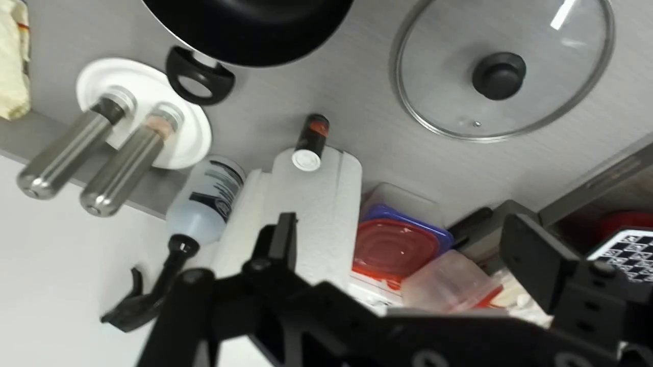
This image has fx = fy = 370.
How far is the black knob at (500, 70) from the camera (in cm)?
42.9
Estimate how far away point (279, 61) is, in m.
0.423
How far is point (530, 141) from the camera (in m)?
0.557
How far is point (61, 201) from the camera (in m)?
0.672
